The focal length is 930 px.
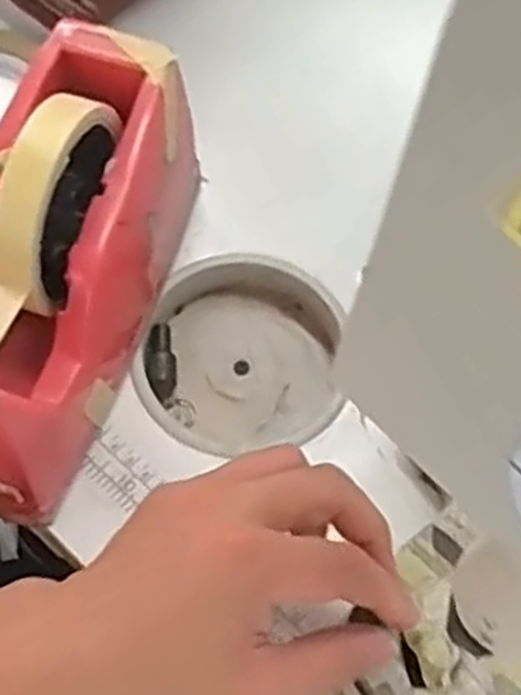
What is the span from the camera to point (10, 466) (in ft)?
1.187

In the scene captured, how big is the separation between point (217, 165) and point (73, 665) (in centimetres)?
37.6

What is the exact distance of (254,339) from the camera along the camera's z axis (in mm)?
468

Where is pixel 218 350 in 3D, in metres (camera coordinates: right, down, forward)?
(-0.022, 0.002, 0.468)

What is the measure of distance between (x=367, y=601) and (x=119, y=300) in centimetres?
17.3

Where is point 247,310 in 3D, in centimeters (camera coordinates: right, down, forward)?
(-0.7, -1.9, 47.7)

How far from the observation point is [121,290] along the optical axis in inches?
16.42

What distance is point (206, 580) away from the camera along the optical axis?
0.995ft

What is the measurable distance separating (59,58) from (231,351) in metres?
0.160

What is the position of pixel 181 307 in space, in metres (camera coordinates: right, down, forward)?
(-0.041, -0.020, 0.478)

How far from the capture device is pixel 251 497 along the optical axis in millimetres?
337

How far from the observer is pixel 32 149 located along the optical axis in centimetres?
34.6

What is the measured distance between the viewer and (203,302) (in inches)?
18.88

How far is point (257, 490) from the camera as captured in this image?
0.340 meters

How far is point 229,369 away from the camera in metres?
0.464

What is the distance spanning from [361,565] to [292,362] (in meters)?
0.161

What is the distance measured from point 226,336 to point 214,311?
1.6 cm
